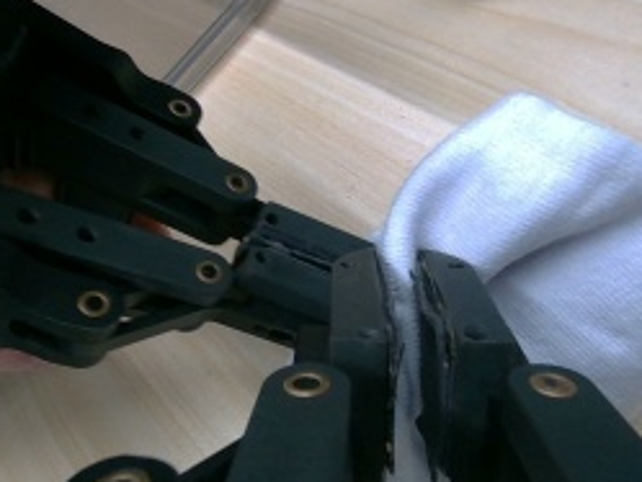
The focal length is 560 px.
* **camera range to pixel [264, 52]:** 22.7 centimeters
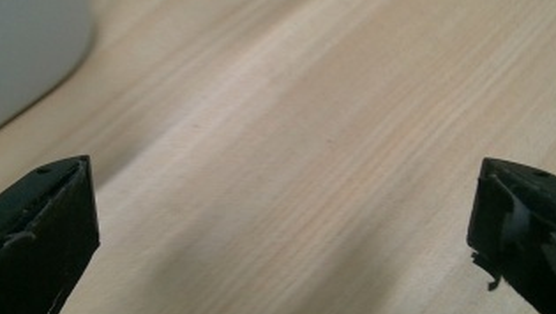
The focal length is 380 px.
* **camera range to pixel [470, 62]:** 15.4 centimeters
